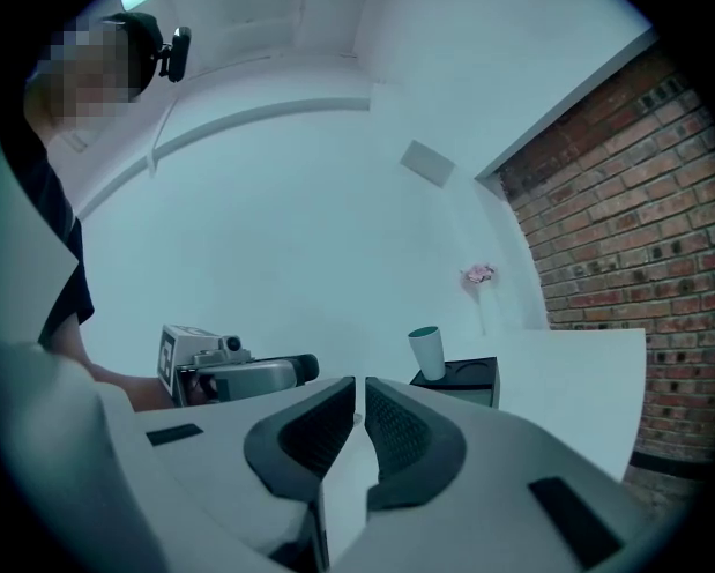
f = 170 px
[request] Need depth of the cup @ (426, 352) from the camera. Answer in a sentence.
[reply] The cup @ (426, 352) lies at roughly 36.7cm from the camera.
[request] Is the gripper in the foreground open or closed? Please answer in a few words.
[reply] Almost fully closed.
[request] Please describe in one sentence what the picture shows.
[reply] A fisheye view over a gripper with dark fingertips shows a person on the left holding a similar handheld device, a pale cup on a dark box-like object, pink flowers in a white vase, and a brick wall on the right of a white room.
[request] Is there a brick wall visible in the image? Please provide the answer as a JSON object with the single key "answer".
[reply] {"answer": "yes"}
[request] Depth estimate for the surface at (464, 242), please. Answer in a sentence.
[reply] The camera sees the surface at (464, 242) at a depth of 68.1cm.
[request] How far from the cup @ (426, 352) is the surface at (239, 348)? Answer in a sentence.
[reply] The estimated distance from the cup @ (426, 352) to the surface at (239, 348) is 36.1cm.
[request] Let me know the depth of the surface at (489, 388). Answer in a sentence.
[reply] The z-distance from the camera to the surface at (489, 388) is 25.7cm.
